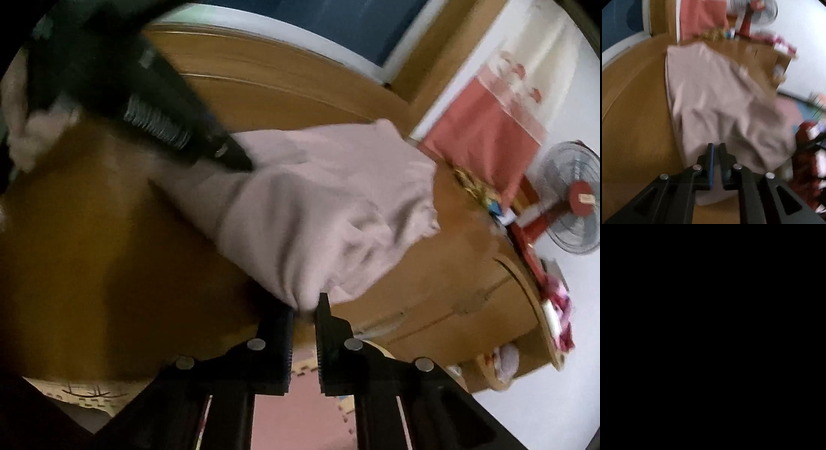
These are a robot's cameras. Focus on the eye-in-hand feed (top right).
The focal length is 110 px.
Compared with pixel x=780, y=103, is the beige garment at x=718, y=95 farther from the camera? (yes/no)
no
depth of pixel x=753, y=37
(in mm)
Its depth is about 699 mm.
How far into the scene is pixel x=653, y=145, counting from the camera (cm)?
15.7 cm from the camera.
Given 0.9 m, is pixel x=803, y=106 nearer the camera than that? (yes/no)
no
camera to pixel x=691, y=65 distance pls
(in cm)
It's about 30.7 cm away.
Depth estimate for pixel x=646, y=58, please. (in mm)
332 mm or so.
